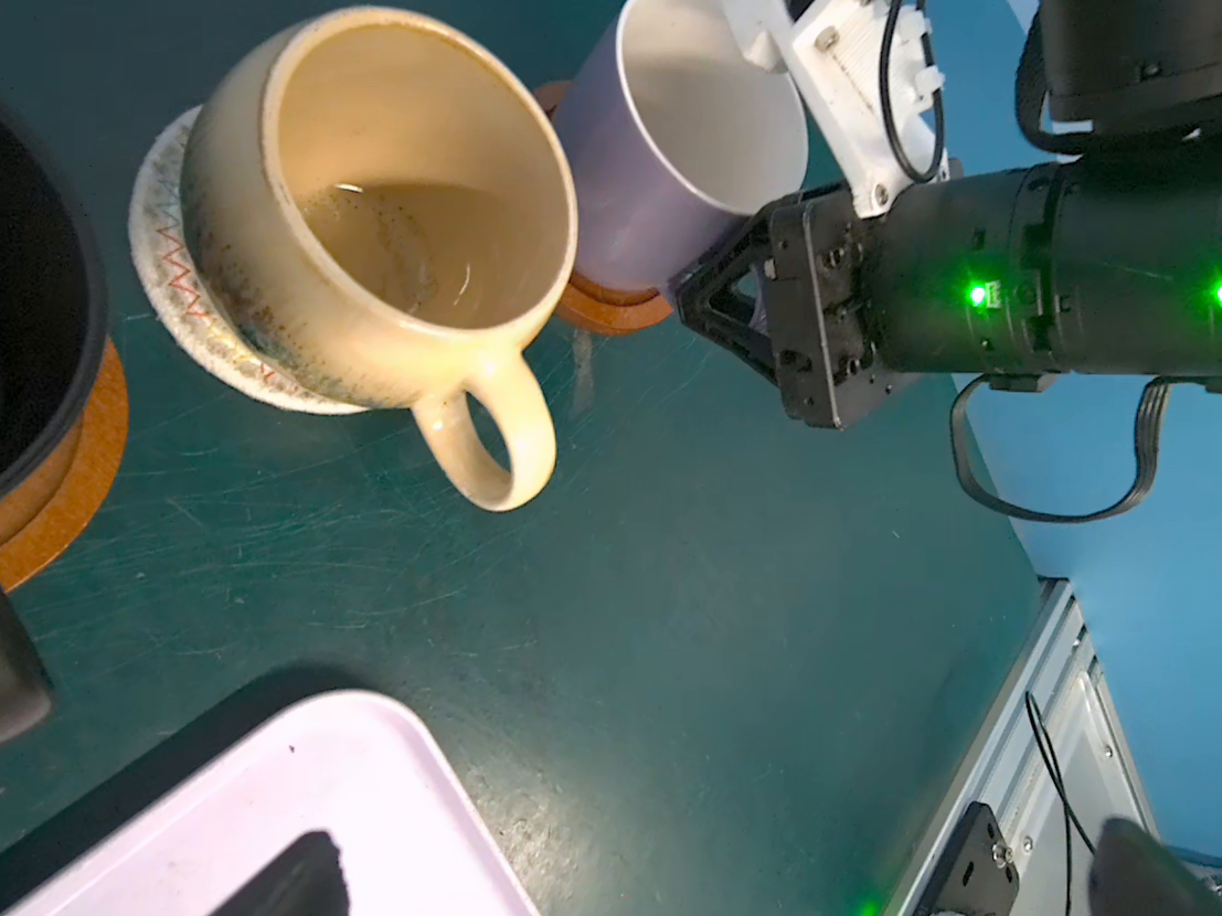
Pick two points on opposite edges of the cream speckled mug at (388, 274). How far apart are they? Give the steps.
True span ≈ 10.0 cm
Edge pixels: (310, 387), (520, 85)
Span in the image = √((520 − 310)² + (387 − 85)²) = 368 px
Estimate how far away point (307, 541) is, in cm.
24.6
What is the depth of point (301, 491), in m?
0.247
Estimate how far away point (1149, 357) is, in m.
0.180
